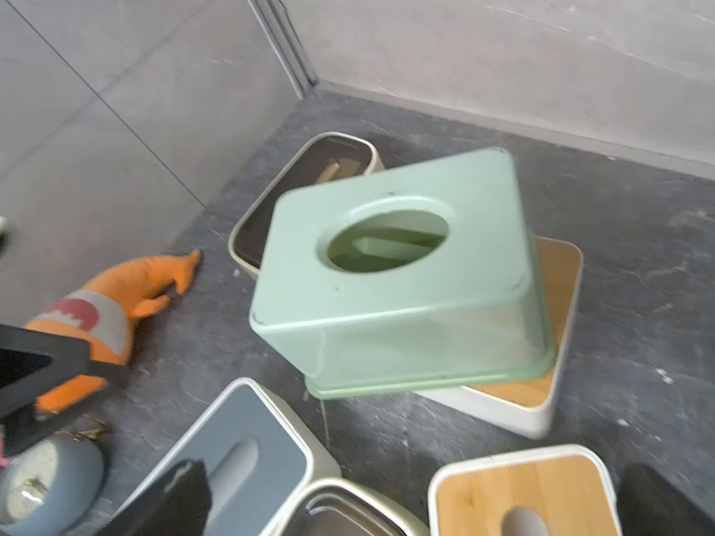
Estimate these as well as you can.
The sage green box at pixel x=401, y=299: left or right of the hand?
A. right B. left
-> B
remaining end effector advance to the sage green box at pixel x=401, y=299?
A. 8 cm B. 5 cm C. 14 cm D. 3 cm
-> C
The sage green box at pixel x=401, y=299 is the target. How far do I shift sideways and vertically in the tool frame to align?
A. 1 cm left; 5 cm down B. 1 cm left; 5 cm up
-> A
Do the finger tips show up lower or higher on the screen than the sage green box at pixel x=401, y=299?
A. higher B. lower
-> B
